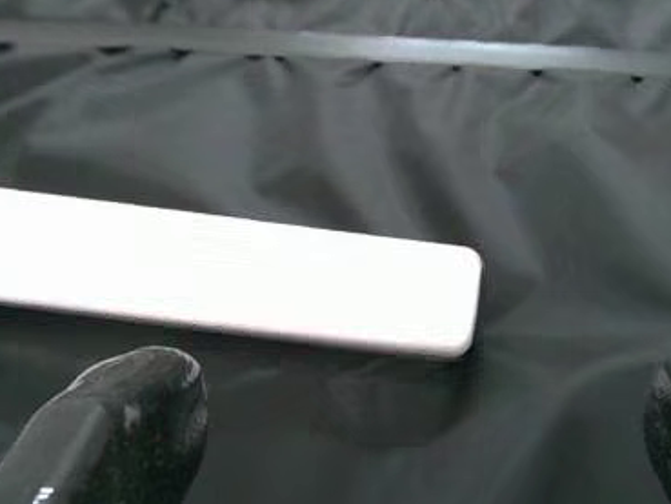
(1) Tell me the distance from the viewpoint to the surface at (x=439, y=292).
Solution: 18.5 cm
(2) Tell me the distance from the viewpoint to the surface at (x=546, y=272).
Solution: 20.1 cm
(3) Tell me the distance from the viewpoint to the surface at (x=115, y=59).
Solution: 28.6 cm
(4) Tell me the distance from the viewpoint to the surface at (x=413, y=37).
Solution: 28.2 cm
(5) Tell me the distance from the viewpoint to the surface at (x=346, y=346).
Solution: 18.2 cm
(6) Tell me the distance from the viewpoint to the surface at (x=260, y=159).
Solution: 24.4 cm
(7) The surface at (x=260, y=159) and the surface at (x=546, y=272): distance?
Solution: 9.9 cm
